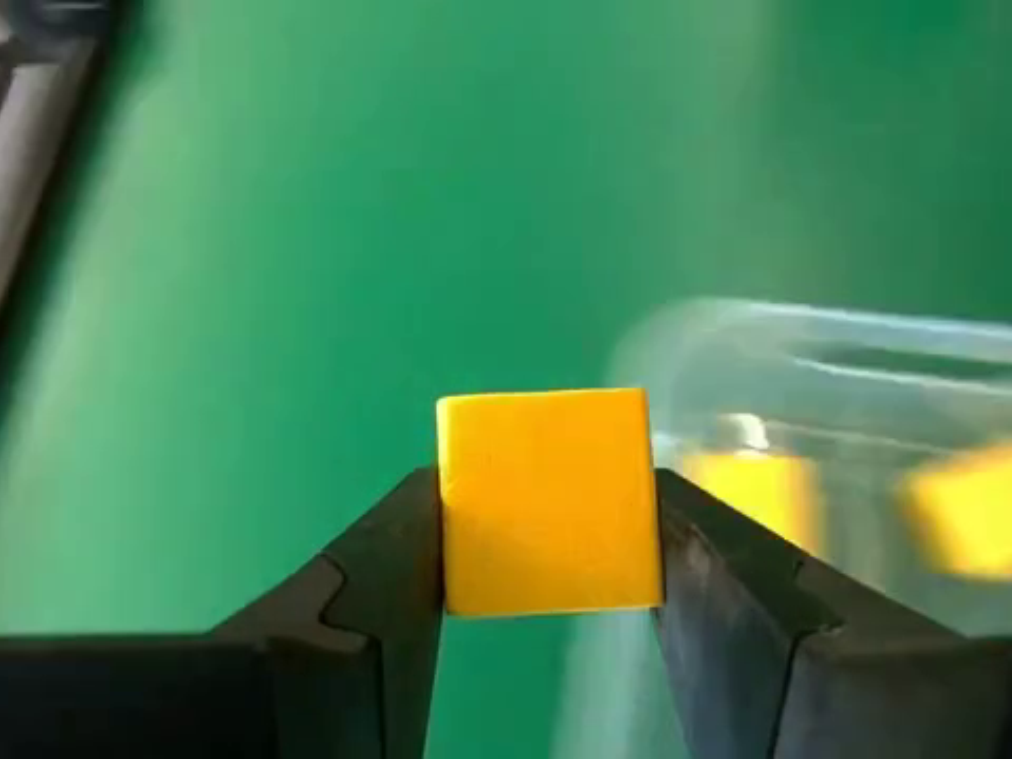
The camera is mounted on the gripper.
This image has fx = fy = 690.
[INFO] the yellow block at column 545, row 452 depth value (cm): 9.4
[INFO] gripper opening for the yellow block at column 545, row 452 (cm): 2.9
